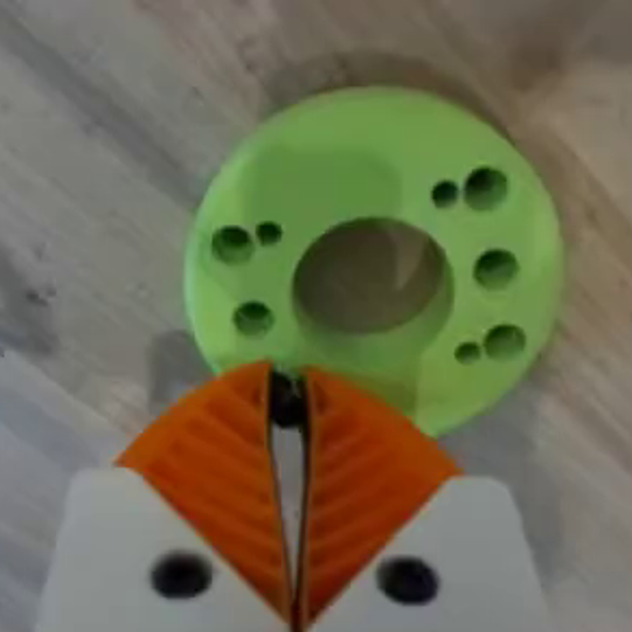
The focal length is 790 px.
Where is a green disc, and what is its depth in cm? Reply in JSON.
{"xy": [373, 152], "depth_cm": 17.1}
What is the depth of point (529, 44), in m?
0.178
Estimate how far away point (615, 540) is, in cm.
24.2
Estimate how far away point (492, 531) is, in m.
0.127
